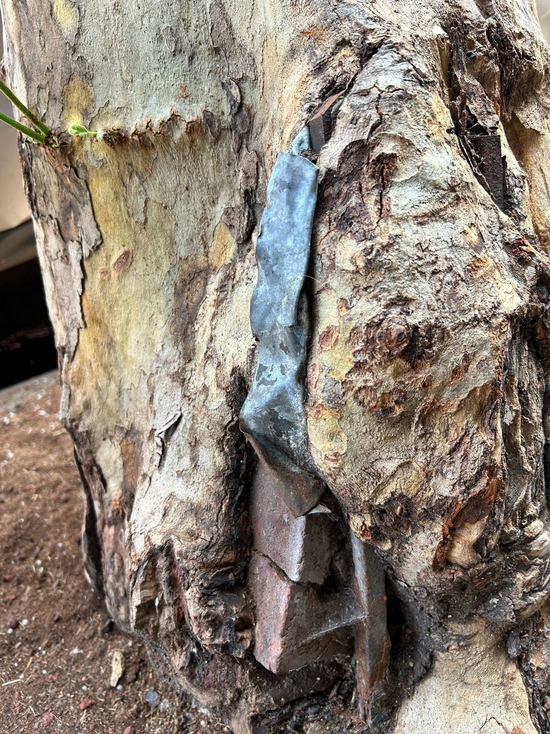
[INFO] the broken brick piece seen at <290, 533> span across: 0.070 metres.
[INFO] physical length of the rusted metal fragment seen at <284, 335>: 0.289 metres.
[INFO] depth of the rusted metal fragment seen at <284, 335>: 0.761 metres.
